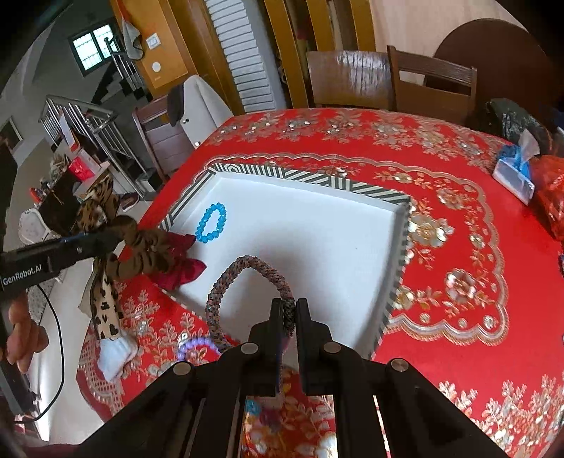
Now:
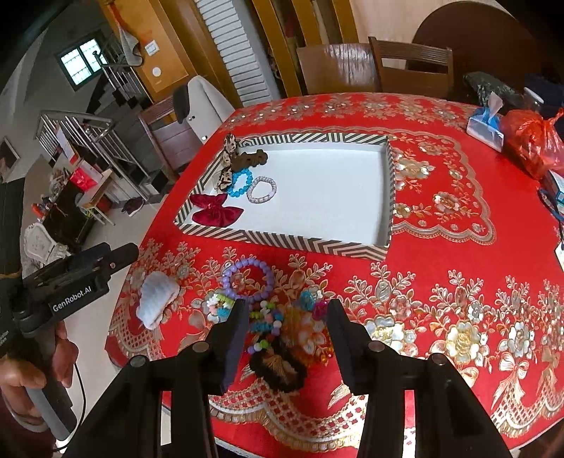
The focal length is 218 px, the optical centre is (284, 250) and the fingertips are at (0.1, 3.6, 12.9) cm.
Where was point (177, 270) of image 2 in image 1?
[136, 323]
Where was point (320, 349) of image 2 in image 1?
[272, 451]
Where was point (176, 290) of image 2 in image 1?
[134, 349]
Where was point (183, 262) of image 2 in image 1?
[143, 317]
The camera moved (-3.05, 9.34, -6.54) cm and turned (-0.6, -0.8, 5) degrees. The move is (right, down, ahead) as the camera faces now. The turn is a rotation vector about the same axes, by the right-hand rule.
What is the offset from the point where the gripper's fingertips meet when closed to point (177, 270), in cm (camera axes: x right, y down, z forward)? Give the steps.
In image 1: (136, 323)
Lens distortion: too large to triangulate
Depth ≈ 32.5 cm
Right of the camera ≈ -17.6 cm
Down from the camera ≈ 3.3 cm
From the fingertips = (right, down, depth) - fingertips = (-17.6, 3.3, 32.5) - (0.1, 3.6, 12.9) = (-17.7, -0.3, 19.6) cm
Between the fingers? no
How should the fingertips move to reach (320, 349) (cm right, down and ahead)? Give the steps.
In image 1: (272, 451)
Lens distortion: too large to triangulate
Depth ≈ 21.3 cm
Right of the camera ≈ 3.8 cm
Down from the camera ≈ 10.6 cm
From the fingertips = (right, down, depth) - fingertips = (3.8, 10.6, 21.3) - (0.1, 3.6, 12.9) = (3.7, 7.0, 8.4) cm
Between the fingers? no
